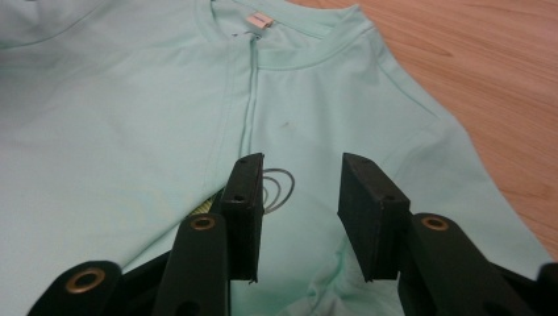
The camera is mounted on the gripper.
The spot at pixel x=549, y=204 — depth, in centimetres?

13.7 cm

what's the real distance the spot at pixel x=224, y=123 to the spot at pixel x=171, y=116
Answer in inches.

1.4 in

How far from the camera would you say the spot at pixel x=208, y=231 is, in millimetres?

66 mm

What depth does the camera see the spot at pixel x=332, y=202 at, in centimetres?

14.8 cm

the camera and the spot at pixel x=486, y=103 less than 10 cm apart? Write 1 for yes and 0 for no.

0

